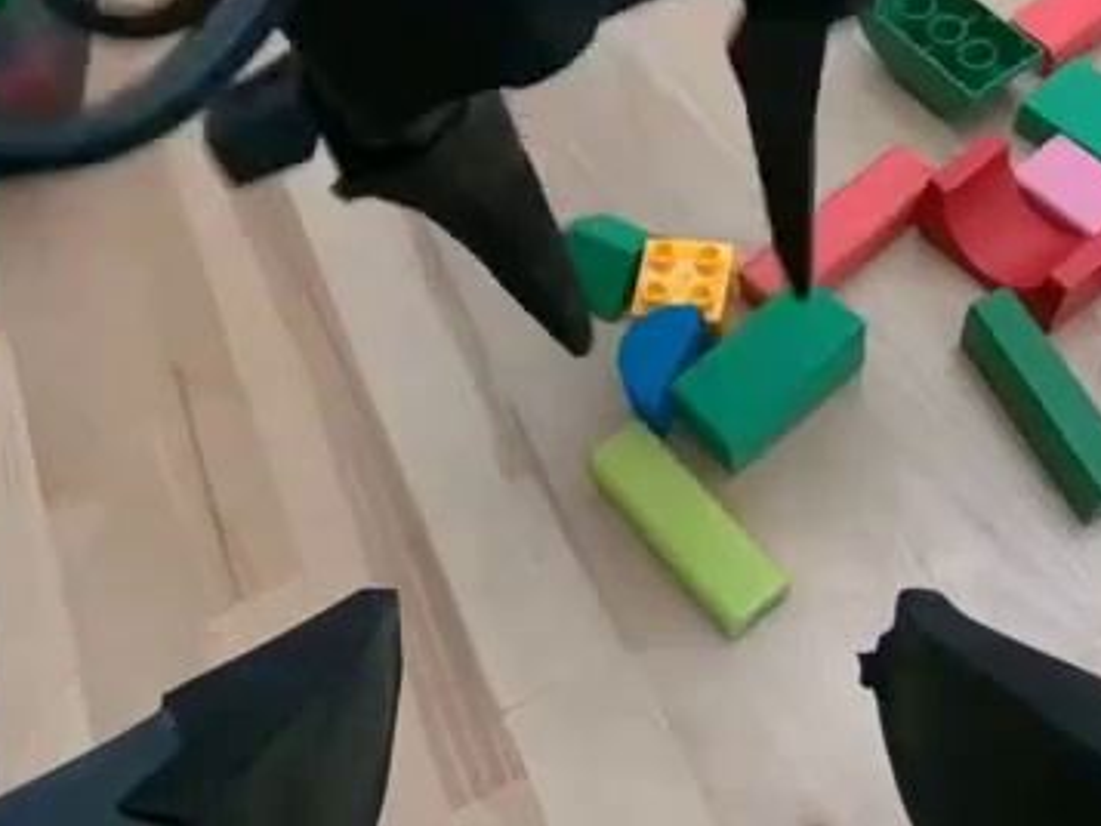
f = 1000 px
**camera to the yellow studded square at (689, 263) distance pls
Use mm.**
353 millimetres

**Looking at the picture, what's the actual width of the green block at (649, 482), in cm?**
2.5 centimetres

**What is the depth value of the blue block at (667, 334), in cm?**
33.9 centimetres

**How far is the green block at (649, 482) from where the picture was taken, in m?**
0.331 metres

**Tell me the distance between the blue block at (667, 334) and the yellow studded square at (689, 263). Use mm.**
31 millimetres

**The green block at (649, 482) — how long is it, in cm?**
7.7 centimetres

